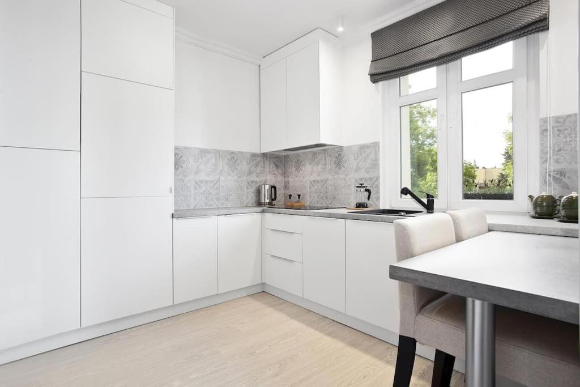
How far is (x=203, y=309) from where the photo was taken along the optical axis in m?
2.69

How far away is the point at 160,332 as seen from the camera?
7.36 feet

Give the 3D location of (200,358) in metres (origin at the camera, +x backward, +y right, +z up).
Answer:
(-1.89, -0.56, -1.03)

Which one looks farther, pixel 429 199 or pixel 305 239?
pixel 305 239

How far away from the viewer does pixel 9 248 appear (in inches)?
71.7

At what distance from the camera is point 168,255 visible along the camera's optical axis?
2467mm

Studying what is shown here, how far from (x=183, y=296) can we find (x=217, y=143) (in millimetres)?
1573

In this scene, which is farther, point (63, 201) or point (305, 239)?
point (305, 239)

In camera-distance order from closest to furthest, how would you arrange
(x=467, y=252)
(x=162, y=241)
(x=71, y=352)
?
(x=467, y=252), (x=71, y=352), (x=162, y=241)

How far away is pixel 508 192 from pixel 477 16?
123cm

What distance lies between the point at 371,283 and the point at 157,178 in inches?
71.4

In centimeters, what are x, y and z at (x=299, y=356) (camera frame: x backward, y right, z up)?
(-191, 6, -103)

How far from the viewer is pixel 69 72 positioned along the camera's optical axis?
2037mm

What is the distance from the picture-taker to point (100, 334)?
2.19m

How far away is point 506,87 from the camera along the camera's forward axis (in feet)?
6.89

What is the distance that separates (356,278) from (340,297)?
0.75 ft

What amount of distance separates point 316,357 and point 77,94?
7.68 feet

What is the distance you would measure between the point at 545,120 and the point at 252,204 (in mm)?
2688

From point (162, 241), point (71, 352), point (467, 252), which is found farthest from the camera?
point (162, 241)

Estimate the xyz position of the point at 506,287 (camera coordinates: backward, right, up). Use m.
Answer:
(-0.68, 0.48, -0.21)

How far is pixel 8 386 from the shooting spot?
5.32 ft

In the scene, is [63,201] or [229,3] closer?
[63,201]

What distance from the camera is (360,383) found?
5.38ft
